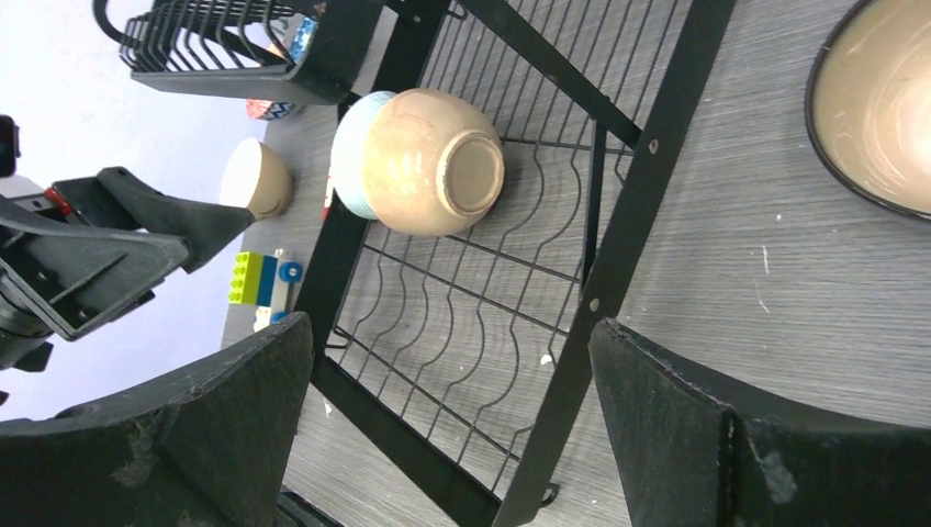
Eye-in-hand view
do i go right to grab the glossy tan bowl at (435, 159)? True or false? False.
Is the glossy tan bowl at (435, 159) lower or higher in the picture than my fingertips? Higher.
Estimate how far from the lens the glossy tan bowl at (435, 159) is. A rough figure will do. 12 inches.
